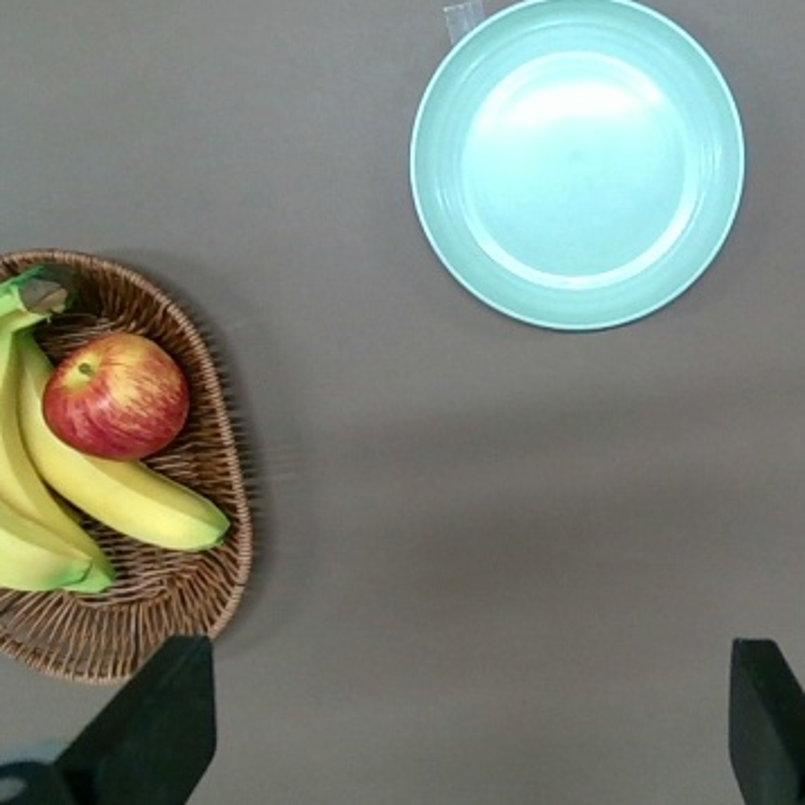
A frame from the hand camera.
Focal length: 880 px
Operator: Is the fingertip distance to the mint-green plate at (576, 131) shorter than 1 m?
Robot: yes
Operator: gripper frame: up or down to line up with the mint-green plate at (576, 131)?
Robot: up
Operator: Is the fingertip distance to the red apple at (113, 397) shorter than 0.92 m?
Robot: yes
